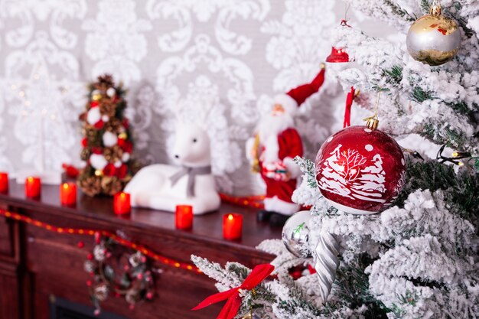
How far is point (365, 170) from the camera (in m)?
0.768
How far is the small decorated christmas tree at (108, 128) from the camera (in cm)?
176.4
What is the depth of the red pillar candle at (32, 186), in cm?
176.2
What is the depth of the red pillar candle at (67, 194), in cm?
168.8
